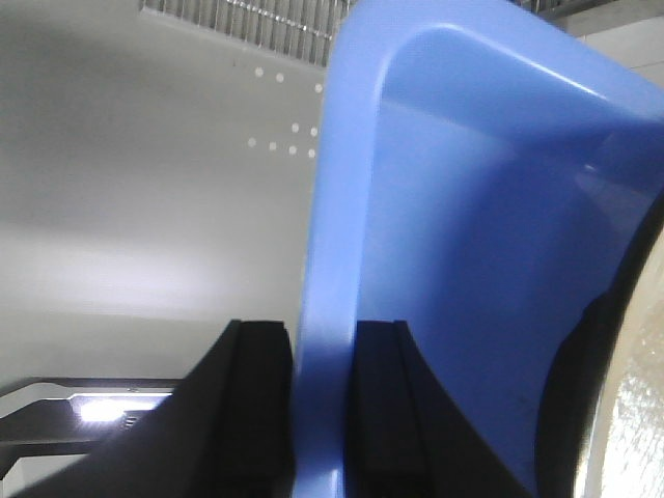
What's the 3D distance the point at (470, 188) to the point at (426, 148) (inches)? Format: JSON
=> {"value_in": 0.9}
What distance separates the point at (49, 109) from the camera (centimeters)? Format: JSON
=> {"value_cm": 91.8}
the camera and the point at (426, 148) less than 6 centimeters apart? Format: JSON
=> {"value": false}
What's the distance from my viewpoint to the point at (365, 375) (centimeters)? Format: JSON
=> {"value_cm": 8.5}
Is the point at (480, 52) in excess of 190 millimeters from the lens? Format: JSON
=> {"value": false}
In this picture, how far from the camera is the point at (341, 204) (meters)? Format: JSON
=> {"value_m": 0.096}
